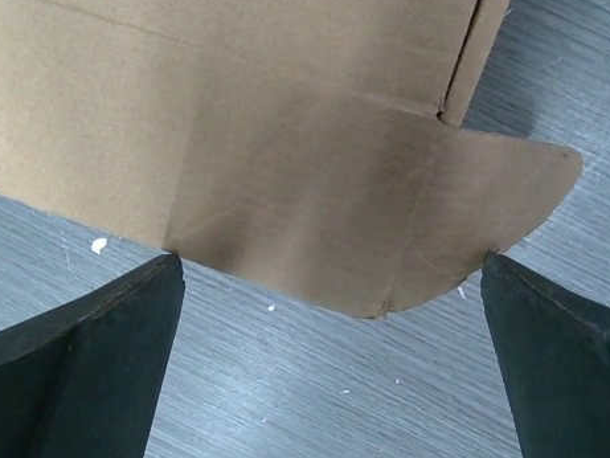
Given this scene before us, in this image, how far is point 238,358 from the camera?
235 mm

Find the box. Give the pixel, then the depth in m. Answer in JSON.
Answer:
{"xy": [222, 9], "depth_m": 0.113}

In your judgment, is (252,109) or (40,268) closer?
(252,109)

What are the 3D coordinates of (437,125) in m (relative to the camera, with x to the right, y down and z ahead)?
(0.029, -0.023, 0.113)

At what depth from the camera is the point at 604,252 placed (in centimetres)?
17.7

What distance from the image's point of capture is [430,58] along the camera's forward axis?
10.7 centimetres

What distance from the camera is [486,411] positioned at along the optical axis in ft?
0.705

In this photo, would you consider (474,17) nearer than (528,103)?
Yes

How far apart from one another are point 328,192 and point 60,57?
0.240ft

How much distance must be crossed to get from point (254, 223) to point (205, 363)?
128mm

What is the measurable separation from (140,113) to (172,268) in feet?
0.140

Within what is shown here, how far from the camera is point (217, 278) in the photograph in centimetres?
22.1

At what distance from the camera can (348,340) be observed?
0.713 feet

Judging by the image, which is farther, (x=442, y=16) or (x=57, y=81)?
(x=57, y=81)

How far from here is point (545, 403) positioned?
10.4 cm

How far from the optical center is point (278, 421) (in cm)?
24.4

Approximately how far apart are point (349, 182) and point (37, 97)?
8.2cm

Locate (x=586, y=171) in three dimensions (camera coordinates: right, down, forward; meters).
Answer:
(0.094, -0.019, 0.167)
